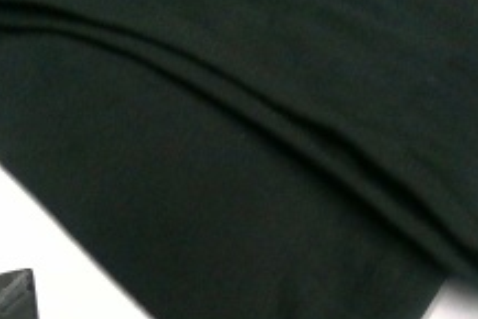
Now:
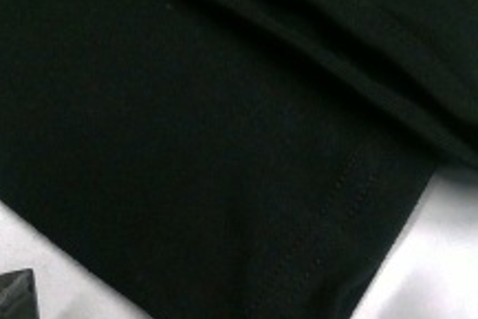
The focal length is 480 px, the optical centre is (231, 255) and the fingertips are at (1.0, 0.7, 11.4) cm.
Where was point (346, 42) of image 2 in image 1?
[379, 176]
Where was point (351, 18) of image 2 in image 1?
[384, 158]
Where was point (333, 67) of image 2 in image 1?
[368, 194]
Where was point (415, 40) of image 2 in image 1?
[433, 179]
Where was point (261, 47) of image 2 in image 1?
[312, 173]
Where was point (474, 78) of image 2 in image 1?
out of view
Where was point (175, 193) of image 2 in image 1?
[241, 284]
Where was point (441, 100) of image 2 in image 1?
[451, 228]
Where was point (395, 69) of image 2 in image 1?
[416, 200]
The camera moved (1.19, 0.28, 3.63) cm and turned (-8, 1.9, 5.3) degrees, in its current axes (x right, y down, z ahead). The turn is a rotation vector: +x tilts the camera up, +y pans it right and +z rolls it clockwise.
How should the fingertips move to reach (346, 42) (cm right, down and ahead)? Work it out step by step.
Same point in image 1: (379, 176)
Lens distortion: small
Without the rotation = (379, 176) rotated by (8, -1.9, -5.3) degrees = (355, 93)
Parallax in y = 93 − 42 = 51 px
Pixels from centre = 93 − 255 = -162 px
Depth = (focal length × move down − pixels from centre × move ahead) / parallax = (480 × 0.28 − (-162) × 3.63) / 51 = (134.4 − (-588.06)) / 51 = 722.46 / 51 = 14.2 cm
Right of the camera = (x − centre x) × depth / focal length = (346 − 231) × 14.2 / 480 = 3.4 cm
Down from the camera = (y − centre y) × depth / focal length = (42 − 255) × 14.2 / 480 = -6.3 cm
From the fingertips = (right, down, depth) − fingertips = (3.4, -6.3, 14.2) − (1.0, 0.7, 11.4) = (2.4, -7.0, 2.8) cm
Would the fingertips close on that exact spot? no
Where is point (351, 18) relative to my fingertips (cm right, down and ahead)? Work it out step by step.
Same point in image 1: (384, 158)
Lens distortion: small
Without the rotation = (384, 158) rotated by (8, -1.9, -5.3) degrees = (360, 73)
Parallax in y = 73 − 18 = 55 px
Pixels from centre = 73 − 255 = -182 px
Depth = (focal length × move down − pixels from centre × move ahead) / parallax = (480 × 0.28 − (-182) × 3.63) / 55 = (134.4 − (-660.66)) / 55 = 795.06 / 55 = 14.5 cm
Right of the camera = (x − centre x) × depth / focal length = (351 − 231) × 14.5 / 480 = 3.6 cm
Down from the camera = (y − centre y) × depth / focal length = (18 − 255) × 14.5 / 480 = -7.2 cm
From the fingertips = (right, down, depth) − fingertips = (3.6, -7.2, 14.5) − (1.0, 0.7, 11.4) = (2.6, -7.9, 3.1) cm
Would the fingertips close on that exact spot? no
